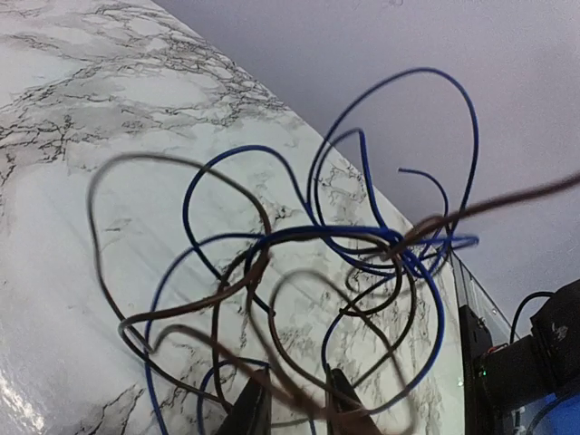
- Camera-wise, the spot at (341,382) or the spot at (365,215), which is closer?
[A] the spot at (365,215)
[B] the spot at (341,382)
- [B] the spot at (341,382)
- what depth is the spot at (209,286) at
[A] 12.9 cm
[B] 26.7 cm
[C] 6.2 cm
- [A] 12.9 cm
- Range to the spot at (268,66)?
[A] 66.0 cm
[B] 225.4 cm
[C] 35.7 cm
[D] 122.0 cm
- [C] 35.7 cm
